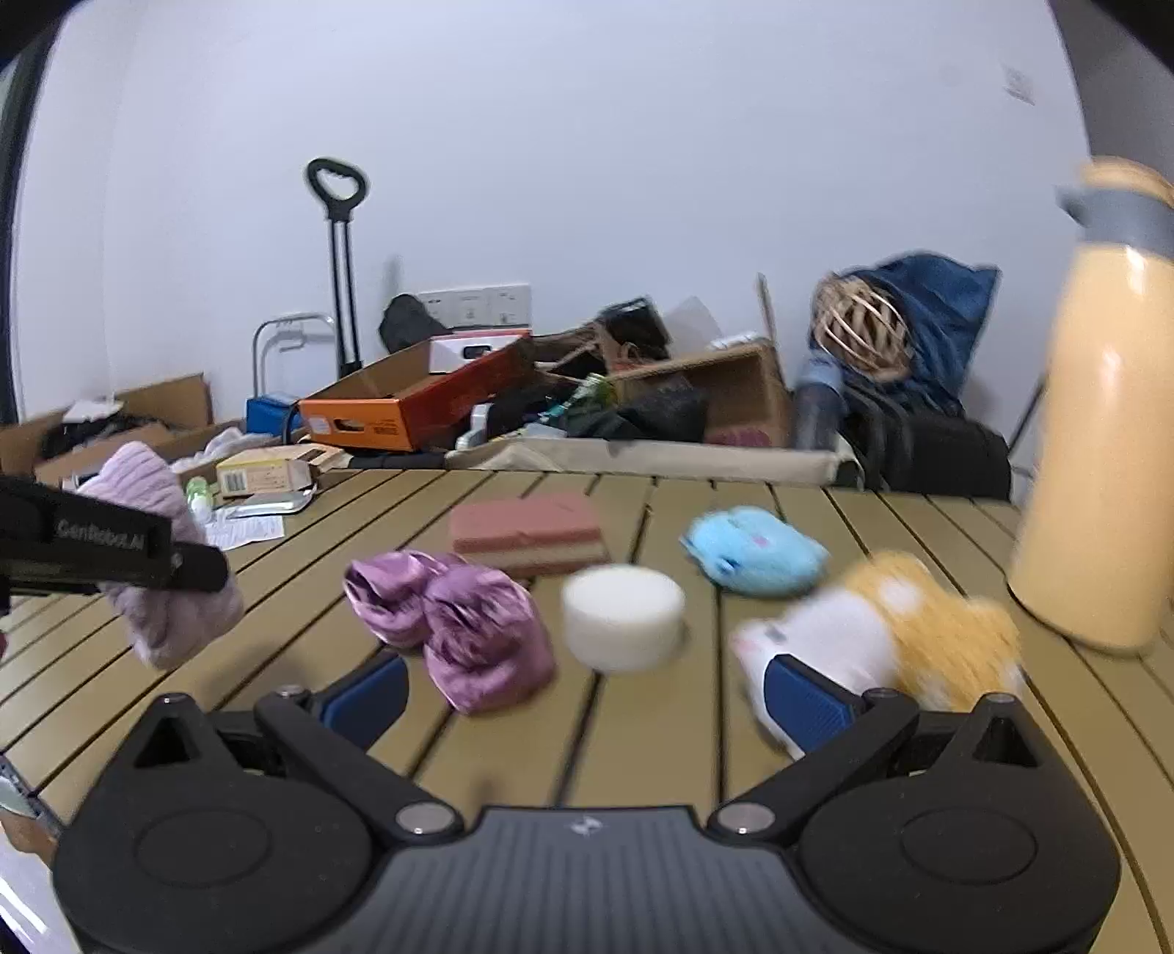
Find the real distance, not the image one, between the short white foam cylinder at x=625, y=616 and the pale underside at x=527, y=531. 0.117 m
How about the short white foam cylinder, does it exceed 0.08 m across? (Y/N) N
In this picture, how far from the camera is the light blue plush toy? 0.326 m
